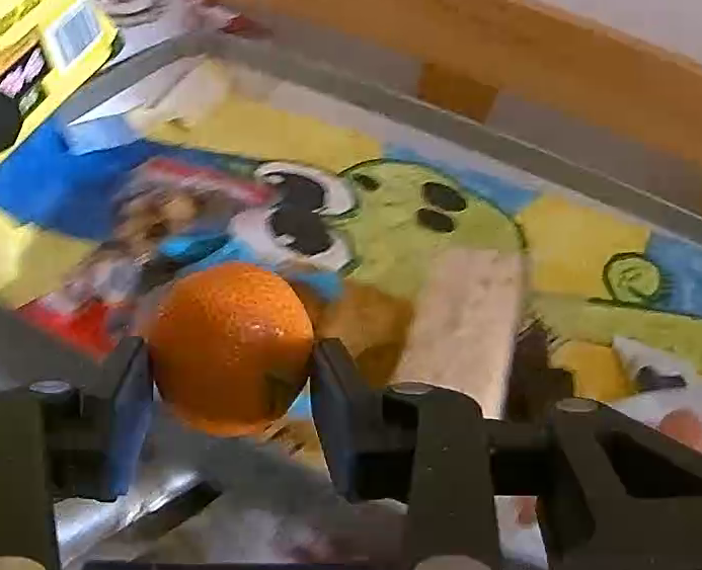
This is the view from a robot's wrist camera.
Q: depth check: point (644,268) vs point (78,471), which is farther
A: point (644,268)
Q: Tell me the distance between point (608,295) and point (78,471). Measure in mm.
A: 308
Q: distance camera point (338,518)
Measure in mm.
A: 202
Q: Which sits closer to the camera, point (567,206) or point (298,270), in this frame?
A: point (298,270)
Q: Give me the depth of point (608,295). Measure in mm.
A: 355
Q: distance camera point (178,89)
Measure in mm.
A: 386
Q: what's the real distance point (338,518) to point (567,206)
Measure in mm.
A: 249
